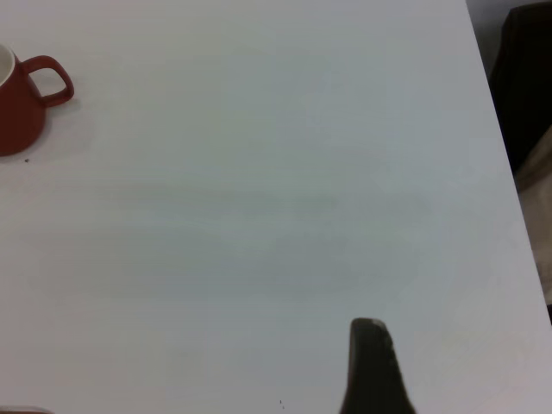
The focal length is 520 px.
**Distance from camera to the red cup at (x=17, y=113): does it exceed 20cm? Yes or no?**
Yes.

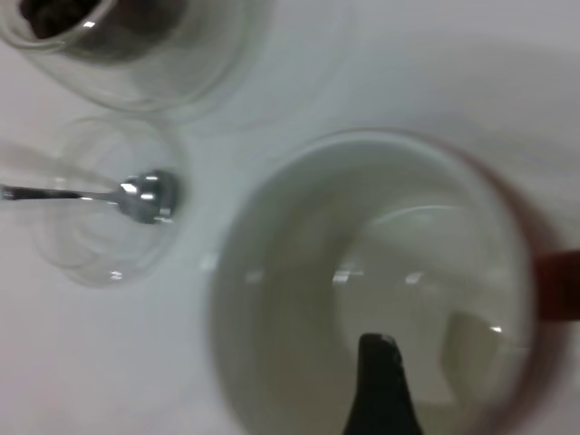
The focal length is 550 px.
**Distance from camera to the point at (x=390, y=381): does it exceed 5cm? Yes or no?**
Yes.

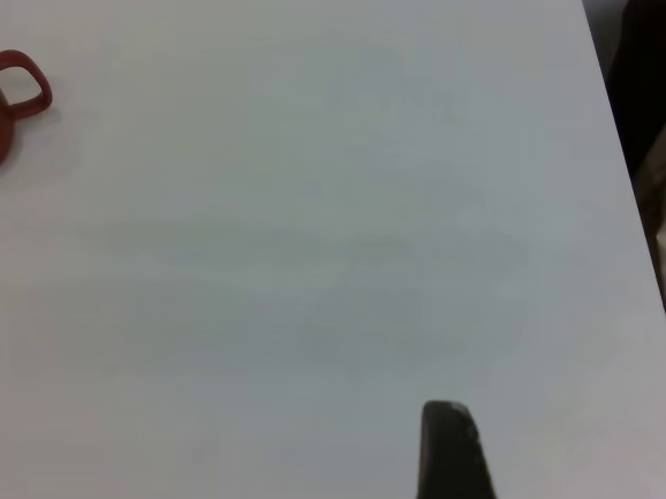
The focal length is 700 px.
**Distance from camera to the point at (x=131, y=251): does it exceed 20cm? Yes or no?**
Yes.

